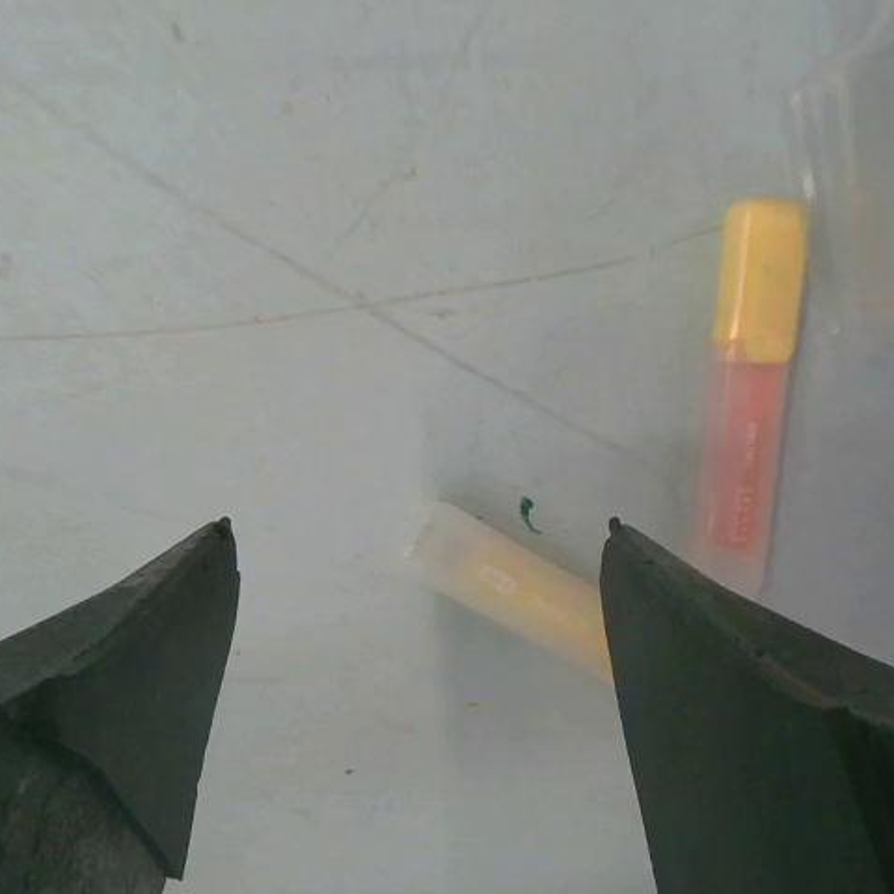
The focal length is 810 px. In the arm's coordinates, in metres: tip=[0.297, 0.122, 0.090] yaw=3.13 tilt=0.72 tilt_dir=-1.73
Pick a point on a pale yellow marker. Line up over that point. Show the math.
Pale yellow marker: pixel (505, 593)
Spot straight below the gripper: (381, 453)
Gap right in the image ≈ 0.034 m
Gap up in the image ≈ -0.040 m
Image right, in the arm's axes = (cos(yaw), sin(yaw)) = (cos(3.13), sin(3.13)) = (-1.000, 0.012)
Image up, in the arm's axes = (-sin(yaw), cos(yaw)) = (-0.012, -1.000)
Move = gap right · image right + gap up · image up = 0.034 · (-1.000, 0.012) + (-0.040) · (-0.012, -1.000) = (-0.034, 0.040) m
Goal = tip + move = (0.297, 0.122) + (-0.034, 0.040) = (0.263, 0.162) m
Length of the move = √((-0.034)² + 0.040²) = 0.052 m
Lined up already (within 0.02 m)? 0.052 ≥ 0.02, so no
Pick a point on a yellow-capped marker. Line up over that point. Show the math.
Yellow-capped marker: pixel (751, 392)
Spot straight below the gripper: (381, 453)
Gap right in the image ≈ 0.105 m
Gap up in the image ≈ 0.018 m
Image right, in the arm's axes = (cos(yaw), sin(yaw)) = (cos(3.13), sin(3.13)) = (-1.000, 0.012)
Image up, in the arm's axes = (-sin(yaw), cos(yaw)) = (-0.012, -1.000)
Move = gap right · image right + gap up · image up = 0.105 · (-1.000, 0.012) + 0.018 · (-0.012, -1.000) = (-0.105, -0.017) m
Goal = tip + move = (0.297, 0.122) + (-0.105, -0.017) = (0.192, 0.105) m
Length of the move = √((-0.105)² + (-0.017)²) = 0.106 m
Lined up already (within 0.02 m)? 0.106 ≥ 0.02, so no
